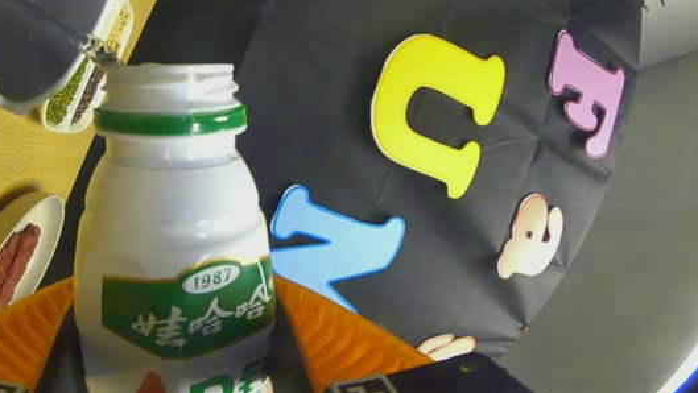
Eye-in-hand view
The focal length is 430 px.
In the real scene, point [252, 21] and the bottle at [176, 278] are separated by 64.8 centimeters, point to point.
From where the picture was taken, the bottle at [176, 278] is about 9.0 centimeters away.
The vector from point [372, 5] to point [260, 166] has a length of 37.2 centimeters.
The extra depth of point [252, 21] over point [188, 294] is 53.7 centimeters.
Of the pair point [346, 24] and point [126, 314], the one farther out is point [346, 24].
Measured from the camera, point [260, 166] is 70.2 centimeters away.
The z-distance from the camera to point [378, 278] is 83.9 centimeters.
